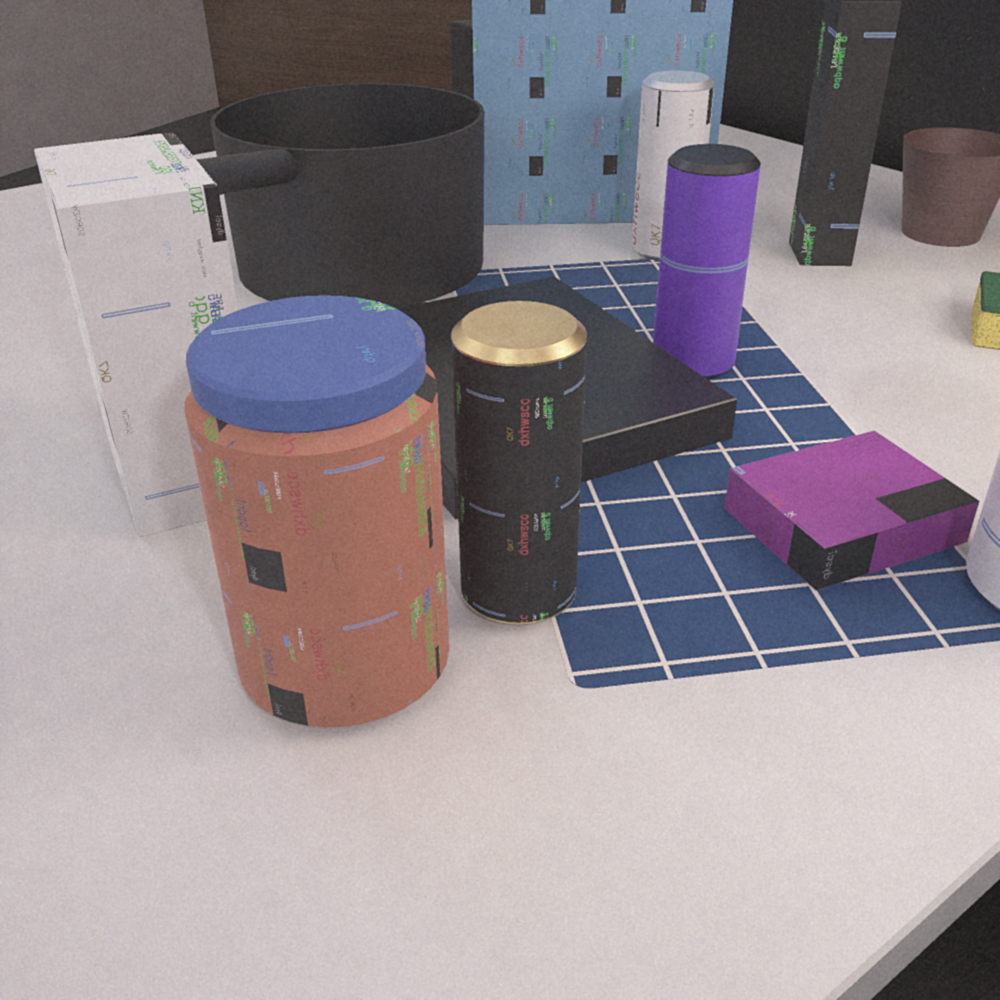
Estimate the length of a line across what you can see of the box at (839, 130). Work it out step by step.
True size ≈ 5.3 cm
Edges: (806, 125), (875, 137)
Apparent size = √((875 − 806)² + (137 − 125)²) = 70 px
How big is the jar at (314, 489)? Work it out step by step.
True size ≈ 16.4 cm
Edges: (305, 296), (326, 727)
Apparent size = √((326 − 305)² + (727 − 296)²) = 432 px
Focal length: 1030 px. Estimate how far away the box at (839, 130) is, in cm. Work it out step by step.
Depth = focal length × true size ÷ apparent size = 1030 × 5.3 ÷ 70 = 78.0 cm
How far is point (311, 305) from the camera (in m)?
0.381
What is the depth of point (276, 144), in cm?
83.6
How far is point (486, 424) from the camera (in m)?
0.399
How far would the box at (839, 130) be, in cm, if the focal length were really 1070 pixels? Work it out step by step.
Depth = focal length × true size ÷ apparent size = 1070 × 5.3 ÷ 70 = 81.0 cm
